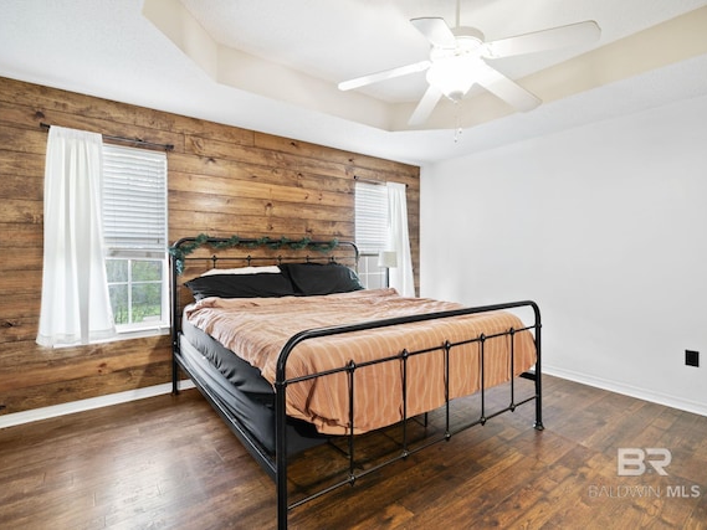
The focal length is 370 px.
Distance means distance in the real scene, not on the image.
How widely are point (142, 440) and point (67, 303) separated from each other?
1180 millimetres

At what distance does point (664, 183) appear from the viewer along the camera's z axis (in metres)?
3.15

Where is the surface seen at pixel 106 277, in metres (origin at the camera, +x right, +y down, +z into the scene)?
(-1.97, 0.10, 2.92)

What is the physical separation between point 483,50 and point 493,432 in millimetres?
2354

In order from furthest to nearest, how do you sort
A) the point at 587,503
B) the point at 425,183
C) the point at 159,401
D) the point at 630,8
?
the point at 425,183 > the point at 159,401 > the point at 630,8 > the point at 587,503

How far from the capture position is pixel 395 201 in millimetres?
4879

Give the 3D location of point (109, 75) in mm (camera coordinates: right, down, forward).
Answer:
(-1728, -1347, 2600)

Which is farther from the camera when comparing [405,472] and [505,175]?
[505,175]

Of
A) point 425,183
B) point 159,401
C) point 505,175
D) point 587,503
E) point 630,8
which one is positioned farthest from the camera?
point 425,183

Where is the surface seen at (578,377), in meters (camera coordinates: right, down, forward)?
(2.18, 1.10, 3.69)

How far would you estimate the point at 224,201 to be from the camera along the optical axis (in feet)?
11.8

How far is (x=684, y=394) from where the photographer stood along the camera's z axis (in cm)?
305

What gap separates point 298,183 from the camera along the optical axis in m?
4.10

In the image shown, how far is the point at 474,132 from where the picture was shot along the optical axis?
3.84m

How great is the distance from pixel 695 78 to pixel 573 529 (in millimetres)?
3034

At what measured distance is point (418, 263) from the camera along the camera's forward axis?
17.3ft

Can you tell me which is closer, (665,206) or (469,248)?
(665,206)

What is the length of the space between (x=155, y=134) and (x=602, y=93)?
3669 millimetres

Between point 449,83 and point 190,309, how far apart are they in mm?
2432

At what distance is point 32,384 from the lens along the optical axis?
272cm

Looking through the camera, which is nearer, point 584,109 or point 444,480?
point 444,480

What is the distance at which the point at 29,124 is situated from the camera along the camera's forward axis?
2694 mm

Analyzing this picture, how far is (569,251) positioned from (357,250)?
7.31 feet
